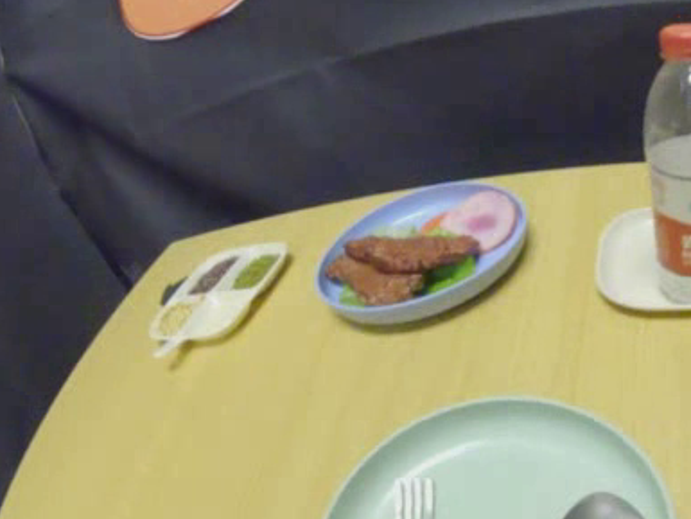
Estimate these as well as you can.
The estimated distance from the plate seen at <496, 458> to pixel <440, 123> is 55.4 centimeters.
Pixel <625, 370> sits 34.3 centimeters from the camera.
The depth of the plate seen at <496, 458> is 31.9 centimeters.
